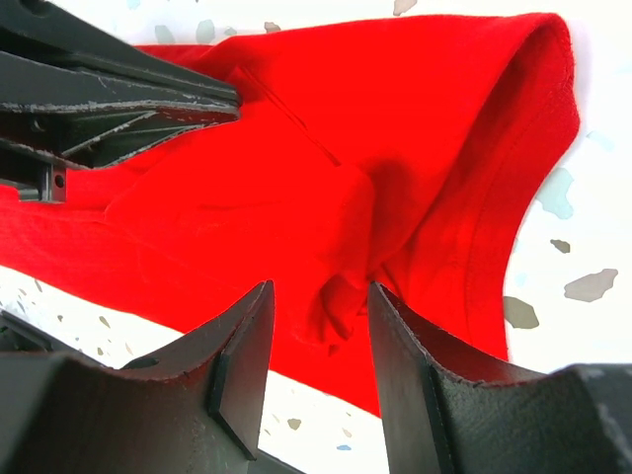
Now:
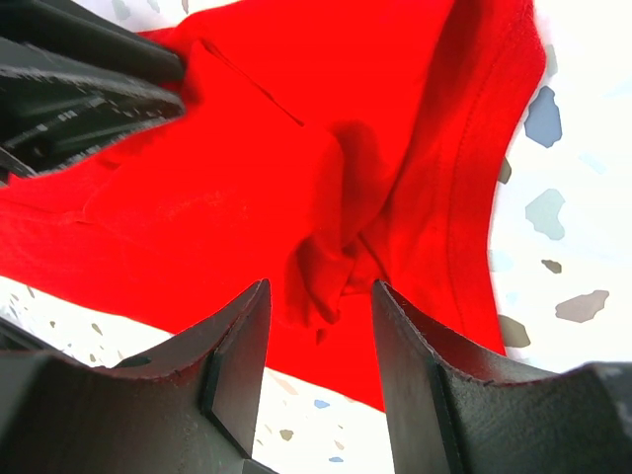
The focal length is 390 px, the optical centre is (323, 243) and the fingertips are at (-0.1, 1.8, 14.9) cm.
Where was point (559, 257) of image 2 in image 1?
[568, 237]
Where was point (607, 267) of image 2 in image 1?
[616, 245]
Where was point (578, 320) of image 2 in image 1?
[586, 299]
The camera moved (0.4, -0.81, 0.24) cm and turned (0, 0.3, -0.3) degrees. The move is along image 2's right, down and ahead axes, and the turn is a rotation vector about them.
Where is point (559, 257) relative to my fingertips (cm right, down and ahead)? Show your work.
In image 1: (568, 237)
Lens distortion: small
Without the rotation = (568, 237) rotated by (0, -0.3, 0.3) degrees = (565, 238)
Shift in y = 238 - 257 = -19 px
Pixels from centre = 238 - 243 = -5 px
Depth = (focal length * move down - pixels from centre * move ahead) / shift = (390 * (-0.81) - (-5) * 0.24) / (-19) = (-315.9 - (-1.2)) / (-19) = -314.7 / (-19) = 16.6 cm
Right of the camera ~ 10.2 cm
Down from the camera ~ 0.6 cm
Offset = (right, down, depth) - fingertips = (10.2, 0.6, 16.6) - (-0.1, 1.8, 14.9) = (10.3, -1.2, 1.7) cm
Between the fingers? no
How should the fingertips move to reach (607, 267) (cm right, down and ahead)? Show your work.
In image 1: (616, 245)
Lens distortion: small
Without the rotation = (616, 245) rotated by (0, -0.3, 0.3) degrees = (613, 247)
Shift in y = 247 - 267 = -20 px
Pixels from centre = 247 - 243 = 4 px
Depth = (focal length * move down - pixels from centre * move ahead) / shift = (390 * (-0.81) - 4 * 0.24) / (-20) = (-315.9 - 0.96) / (-20) = -316.86 / (-20) = 15.8 cm
Right of the camera ~ 11.7 cm
Down from the camera ~ 1.0 cm
Offset = (right, down, depth) - fingertips = (11.7, 1.0, 15.8) - (-0.1, 1.8, 14.9) = (11.8, -0.8, 0.9) cm
Between the fingers? no
